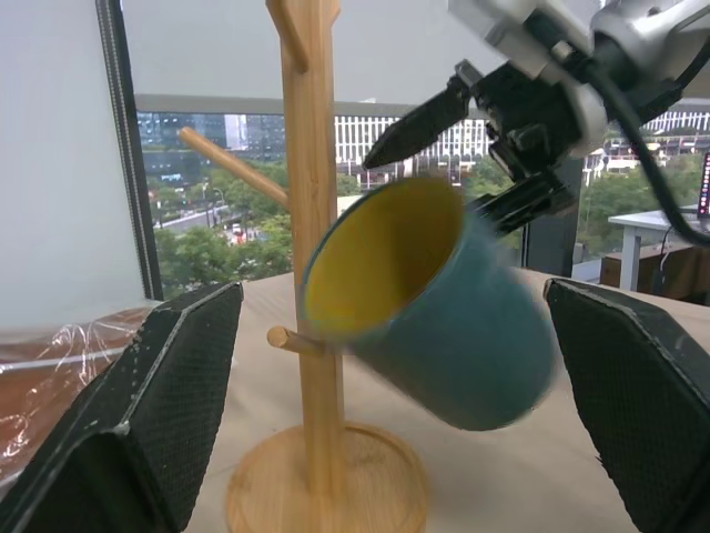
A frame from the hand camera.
Let me know whether pixel (x=282, y=494) is farther from the camera than 10 cm.
Answer: yes
Please compute the straight-line distance between pixel (x=146, y=320) and pixel (x=392, y=129). Measure in centimeters. Roughly is fine.
Answer: 23
Which of pixel (x=140, y=213) and pixel (x=146, y=320) is at the greater distance from the camera?
Answer: pixel (x=140, y=213)
Looking at this photo, what's the depth of pixel (x=88, y=24)? Measure in centimeters. Roughly is fine.
Answer: 62
Give an estimate of the distance between pixel (x=282, y=494) and pixel (x=88, y=24). Measure in centimeters. Roughly is fine.
Answer: 68
Camera distance of pixel (x=527, y=87)? Measure in centimeters. Roughly is fine.
Answer: 22
Relative to the camera, is pixel (x=300, y=222) farther off than pixel (x=392, y=129)?
Answer: no
